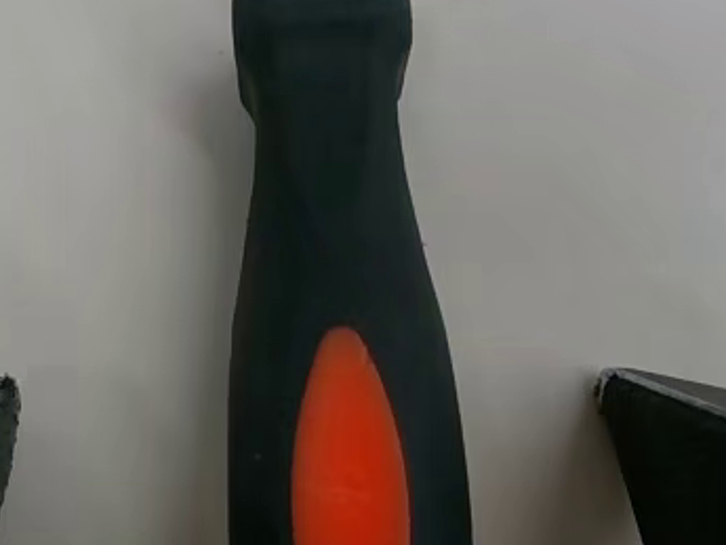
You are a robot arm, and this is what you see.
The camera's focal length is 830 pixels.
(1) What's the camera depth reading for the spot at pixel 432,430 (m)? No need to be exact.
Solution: 0.09 metres
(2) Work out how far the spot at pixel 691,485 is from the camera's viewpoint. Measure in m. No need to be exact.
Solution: 0.08 metres
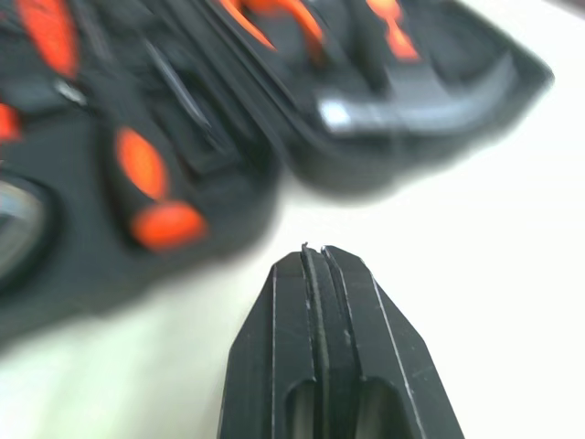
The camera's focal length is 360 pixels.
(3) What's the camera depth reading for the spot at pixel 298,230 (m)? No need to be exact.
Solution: 0.15 metres
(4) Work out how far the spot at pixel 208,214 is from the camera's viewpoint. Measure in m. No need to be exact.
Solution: 0.13 metres
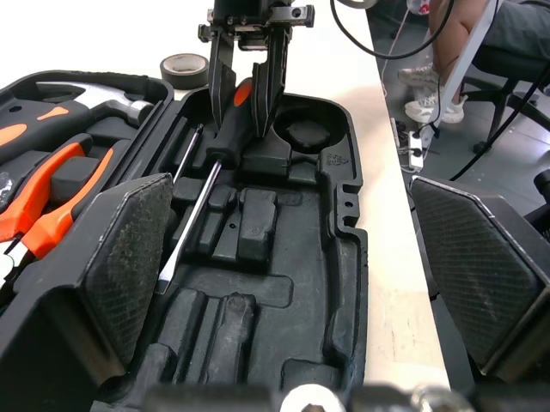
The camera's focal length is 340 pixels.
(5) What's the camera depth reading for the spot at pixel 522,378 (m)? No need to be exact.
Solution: 0.06 metres
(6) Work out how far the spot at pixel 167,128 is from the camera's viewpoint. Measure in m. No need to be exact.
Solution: 0.24 metres
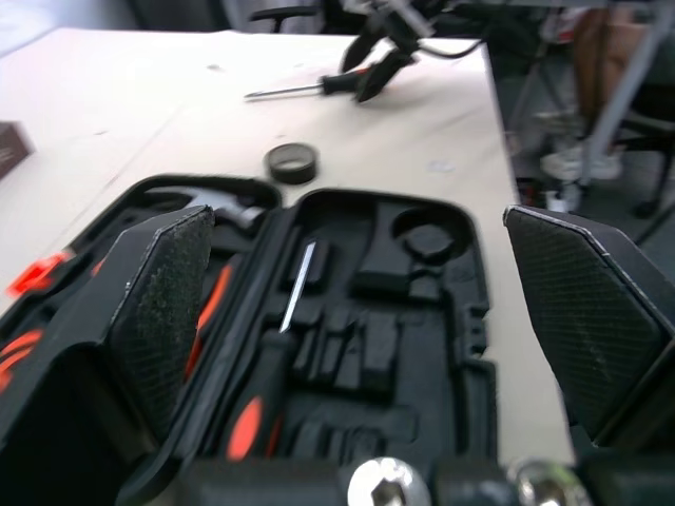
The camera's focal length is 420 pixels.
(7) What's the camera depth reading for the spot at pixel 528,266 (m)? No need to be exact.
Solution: 0.09 metres
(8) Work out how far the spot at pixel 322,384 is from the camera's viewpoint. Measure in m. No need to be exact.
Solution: 0.23 metres
